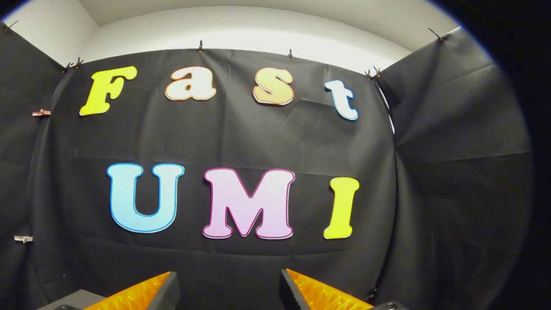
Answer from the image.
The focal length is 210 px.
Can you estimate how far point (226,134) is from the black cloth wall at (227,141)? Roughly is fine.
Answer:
~0.04 m
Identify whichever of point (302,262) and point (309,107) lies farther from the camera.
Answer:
Point (309,107)
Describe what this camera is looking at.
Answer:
The camera faces a black cloth backdrop with colourful cutout letters on it, arranged in two rows. More black cloth hangs at the sides, and a pale wall and ceiling show above. The tips of two gripper fingers with orange surfaces are visible at the bottom.
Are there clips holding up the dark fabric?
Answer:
Yes, small clips can be seen along the top edge of the fabric.
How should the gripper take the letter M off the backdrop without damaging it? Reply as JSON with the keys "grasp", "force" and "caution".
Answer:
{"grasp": "pinch one of its outer edges between the two fingers", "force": "light", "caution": "peel it away slowly so that neither the letter nor the cloth behind it tears"}
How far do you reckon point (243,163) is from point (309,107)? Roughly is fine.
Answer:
~0.45 m
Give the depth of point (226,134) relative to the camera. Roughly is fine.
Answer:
~0.83 m
